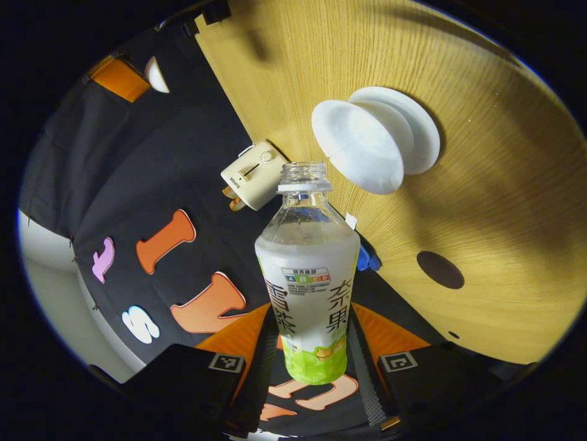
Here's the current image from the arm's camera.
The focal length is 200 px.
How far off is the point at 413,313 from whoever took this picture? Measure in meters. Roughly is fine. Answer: It's 0.52 meters away.
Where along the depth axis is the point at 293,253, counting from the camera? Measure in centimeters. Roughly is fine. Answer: Approximately 9 centimeters.
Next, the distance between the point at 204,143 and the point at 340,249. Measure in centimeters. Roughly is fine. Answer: Looks like 72 centimeters.
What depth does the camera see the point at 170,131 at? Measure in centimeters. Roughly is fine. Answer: Somewhere near 58 centimeters.
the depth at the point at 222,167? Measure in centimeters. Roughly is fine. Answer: Estimated at 63 centimeters.
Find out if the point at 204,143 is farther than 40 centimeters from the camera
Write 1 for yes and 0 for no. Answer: 1
